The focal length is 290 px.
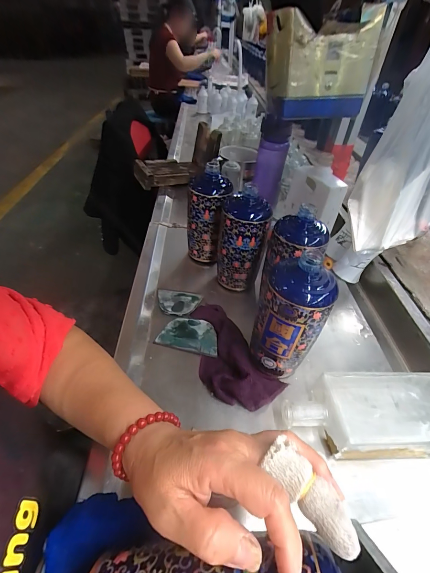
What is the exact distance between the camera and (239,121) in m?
1.102

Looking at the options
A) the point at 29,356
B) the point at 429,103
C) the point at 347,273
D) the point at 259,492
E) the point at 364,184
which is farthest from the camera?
the point at 347,273

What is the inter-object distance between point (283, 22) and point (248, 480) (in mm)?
565

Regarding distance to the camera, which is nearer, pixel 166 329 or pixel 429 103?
pixel 429 103

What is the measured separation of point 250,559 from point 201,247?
475 mm

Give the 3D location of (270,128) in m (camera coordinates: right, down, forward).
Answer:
(0.132, -0.377, 0.683)

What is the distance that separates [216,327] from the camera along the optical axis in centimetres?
45.4

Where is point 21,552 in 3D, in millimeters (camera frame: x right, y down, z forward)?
(-137, 189, 203)

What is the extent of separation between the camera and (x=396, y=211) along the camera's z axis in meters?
0.369

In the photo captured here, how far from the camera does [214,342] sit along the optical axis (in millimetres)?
437

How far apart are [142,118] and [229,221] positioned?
130.2cm

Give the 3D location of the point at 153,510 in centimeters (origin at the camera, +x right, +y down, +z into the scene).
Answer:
(-3.7, 13.4, 17.1)

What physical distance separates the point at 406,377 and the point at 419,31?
0.534m

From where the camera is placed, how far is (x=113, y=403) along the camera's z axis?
0.817 feet

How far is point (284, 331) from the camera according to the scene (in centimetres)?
33.8

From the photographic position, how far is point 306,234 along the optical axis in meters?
0.409

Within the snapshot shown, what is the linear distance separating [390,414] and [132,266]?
1.397 metres

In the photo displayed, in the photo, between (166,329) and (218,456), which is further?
(166,329)

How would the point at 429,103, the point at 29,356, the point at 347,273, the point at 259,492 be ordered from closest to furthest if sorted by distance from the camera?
1. the point at 259,492
2. the point at 29,356
3. the point at 429,103
4. the point at 347,273

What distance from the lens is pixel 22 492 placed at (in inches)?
8.54

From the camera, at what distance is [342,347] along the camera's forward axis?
1.558 ft

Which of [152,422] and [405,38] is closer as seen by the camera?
[152,422]

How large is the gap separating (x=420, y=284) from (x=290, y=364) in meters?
0.340
